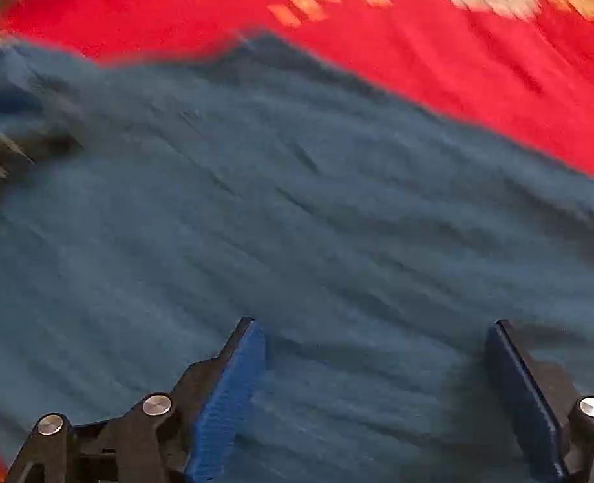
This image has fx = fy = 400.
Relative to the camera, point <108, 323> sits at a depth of 12.6 cm.
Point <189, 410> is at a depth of 7.9 cm.
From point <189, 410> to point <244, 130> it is 12.7 cm.
